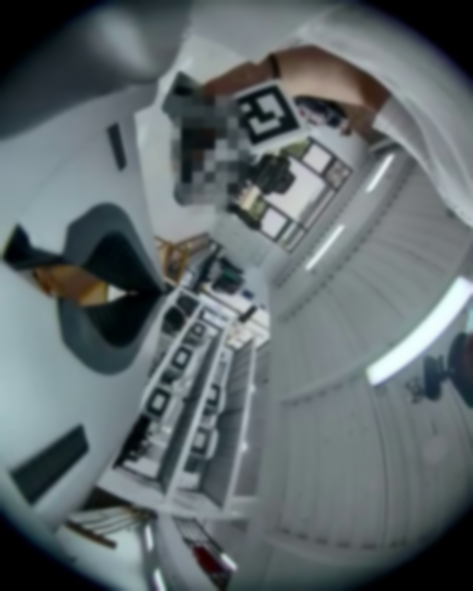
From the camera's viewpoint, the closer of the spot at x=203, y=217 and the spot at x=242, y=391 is the spot at x=242, y=391.
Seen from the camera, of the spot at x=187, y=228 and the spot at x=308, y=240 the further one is the spot at x=308, y=240.
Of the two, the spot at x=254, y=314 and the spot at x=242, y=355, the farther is the spot at x=254, y=314.
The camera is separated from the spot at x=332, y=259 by 2.68 m.
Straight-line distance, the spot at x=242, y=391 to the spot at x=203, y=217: 3.10 m.
